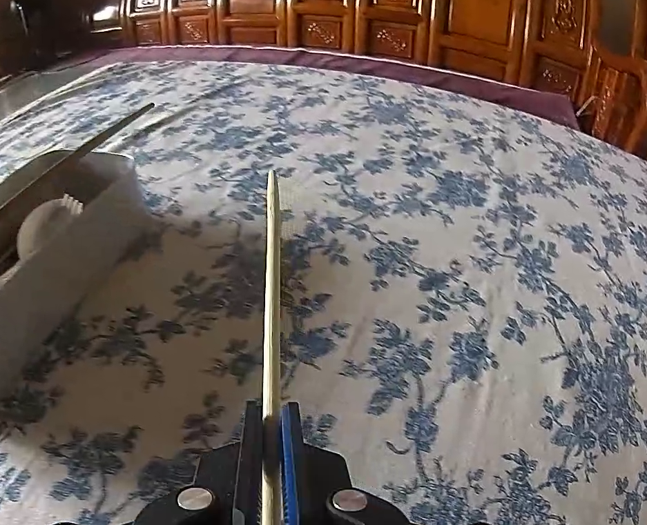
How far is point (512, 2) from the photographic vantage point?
0.924m

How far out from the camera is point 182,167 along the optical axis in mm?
371

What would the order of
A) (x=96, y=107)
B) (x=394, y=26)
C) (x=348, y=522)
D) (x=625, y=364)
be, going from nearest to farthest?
(x=348, y=522) → (x=625, y=364) → (x=96, y=107) → (x=394, y=26)

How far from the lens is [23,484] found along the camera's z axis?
0.148 m

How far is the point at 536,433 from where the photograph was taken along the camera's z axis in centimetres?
18.6

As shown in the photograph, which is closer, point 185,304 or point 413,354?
point 413,354

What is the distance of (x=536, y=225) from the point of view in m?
0.323

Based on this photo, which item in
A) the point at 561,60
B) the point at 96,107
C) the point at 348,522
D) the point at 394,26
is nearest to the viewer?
the point at 348,522

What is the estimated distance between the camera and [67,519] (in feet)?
0.458

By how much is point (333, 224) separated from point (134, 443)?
198 millimetres

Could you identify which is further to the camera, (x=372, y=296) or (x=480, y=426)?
(x=372, y=296)

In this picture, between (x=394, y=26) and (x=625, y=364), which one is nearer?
(x=625, y=364)

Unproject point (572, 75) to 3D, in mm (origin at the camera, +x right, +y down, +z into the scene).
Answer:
(692, -527, 944)

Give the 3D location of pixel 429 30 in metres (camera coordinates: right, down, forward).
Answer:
(0.312, -0.658, 1.052)

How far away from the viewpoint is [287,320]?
0.238 metres

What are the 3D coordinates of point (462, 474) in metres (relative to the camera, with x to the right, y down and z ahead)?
(0.067, 0.094, 0.171)

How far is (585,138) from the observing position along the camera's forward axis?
0.501 metres

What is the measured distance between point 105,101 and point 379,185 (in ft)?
1.490

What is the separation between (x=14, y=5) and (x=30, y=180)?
5.518 ft

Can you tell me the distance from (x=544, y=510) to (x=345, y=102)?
18.48 inches

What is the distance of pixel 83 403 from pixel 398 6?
1.238 m

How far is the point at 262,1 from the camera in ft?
3.869

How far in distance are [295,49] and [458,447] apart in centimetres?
123.6
